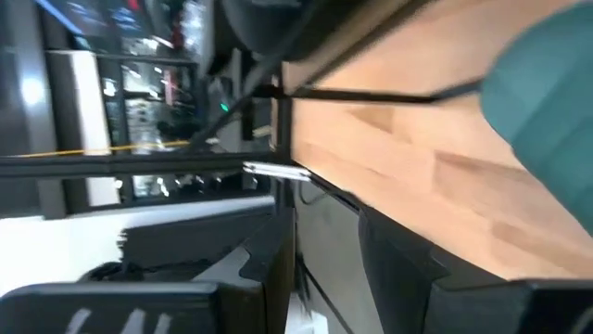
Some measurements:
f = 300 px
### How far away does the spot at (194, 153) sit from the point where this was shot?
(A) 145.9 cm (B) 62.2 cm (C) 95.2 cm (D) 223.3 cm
(B) 62.2 cm

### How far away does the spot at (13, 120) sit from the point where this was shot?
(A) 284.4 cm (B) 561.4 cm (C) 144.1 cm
(A) 284.4 cm

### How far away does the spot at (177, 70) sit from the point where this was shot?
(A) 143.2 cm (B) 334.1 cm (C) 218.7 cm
(B) 334.1 cm

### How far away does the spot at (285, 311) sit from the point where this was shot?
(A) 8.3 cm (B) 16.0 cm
(A) 8.3 cm

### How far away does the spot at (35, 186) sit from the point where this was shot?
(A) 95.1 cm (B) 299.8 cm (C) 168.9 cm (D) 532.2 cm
(B) 299.8 cm

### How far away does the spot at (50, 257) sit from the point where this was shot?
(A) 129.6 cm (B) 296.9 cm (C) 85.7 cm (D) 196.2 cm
(B) 296.9 cm

